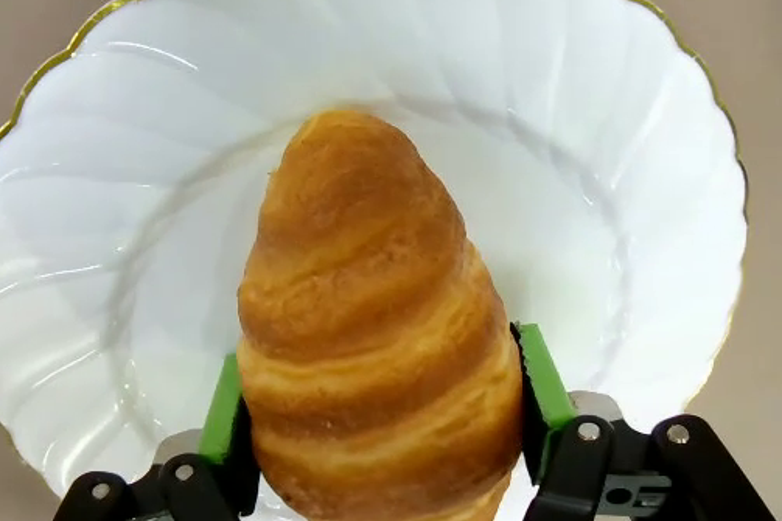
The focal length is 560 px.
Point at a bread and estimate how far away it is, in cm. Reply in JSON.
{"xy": [367, 339], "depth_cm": 10.2}
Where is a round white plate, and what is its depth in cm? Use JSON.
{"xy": [151, 182], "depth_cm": 11.6}
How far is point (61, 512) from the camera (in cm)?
8.3
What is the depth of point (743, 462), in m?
0.231
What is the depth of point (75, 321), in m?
0.129
